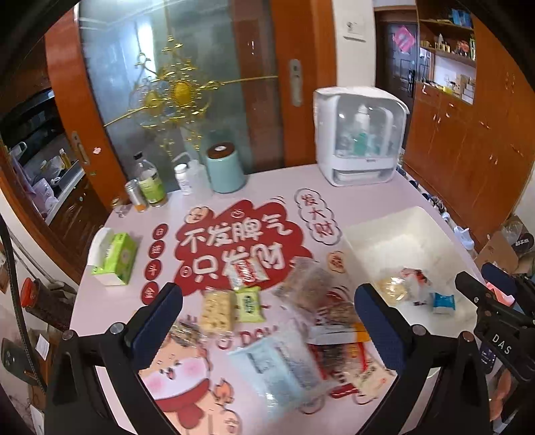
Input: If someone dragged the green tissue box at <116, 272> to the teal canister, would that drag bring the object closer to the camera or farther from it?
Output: farther
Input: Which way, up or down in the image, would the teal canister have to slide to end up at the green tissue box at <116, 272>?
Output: down
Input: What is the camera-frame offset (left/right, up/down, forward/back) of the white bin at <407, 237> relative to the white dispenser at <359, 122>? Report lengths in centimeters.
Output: right 9.9, down 32.5, back 5.0
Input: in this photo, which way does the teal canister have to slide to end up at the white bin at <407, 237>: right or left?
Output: right
